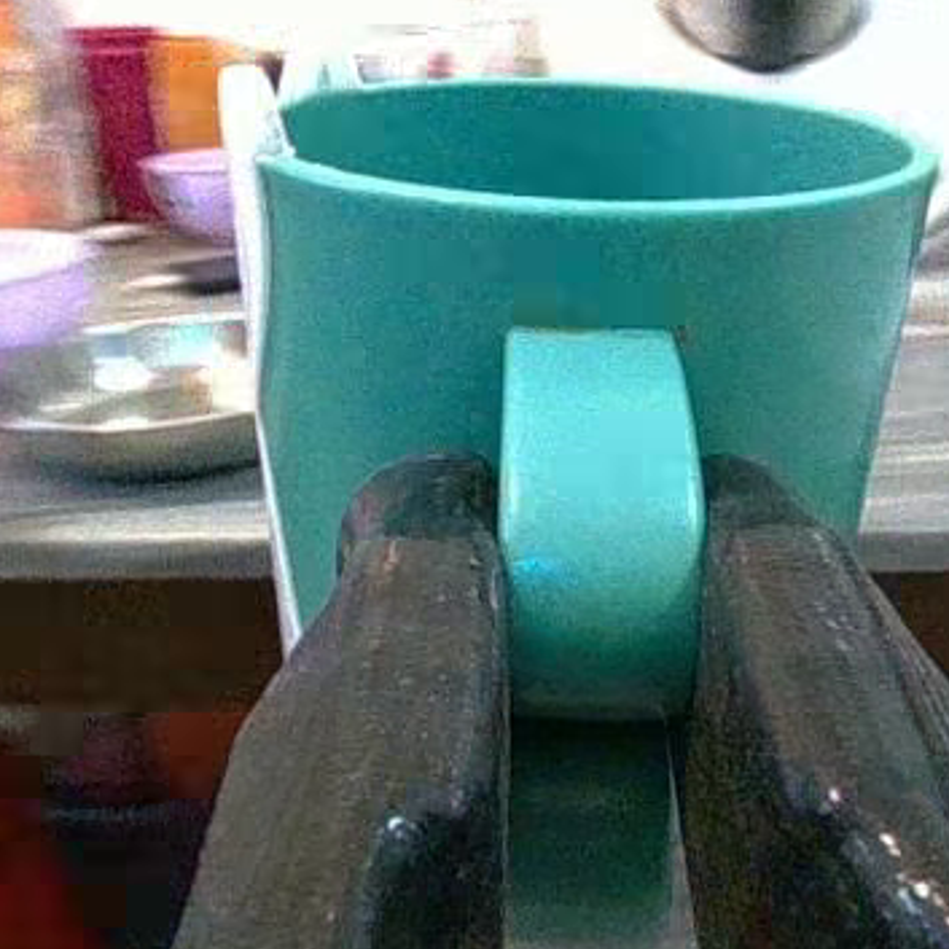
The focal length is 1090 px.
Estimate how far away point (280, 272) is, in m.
0.102
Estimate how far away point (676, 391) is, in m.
0.083
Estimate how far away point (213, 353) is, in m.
0.504
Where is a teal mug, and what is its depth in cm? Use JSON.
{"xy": [595, 289], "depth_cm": 8.8}
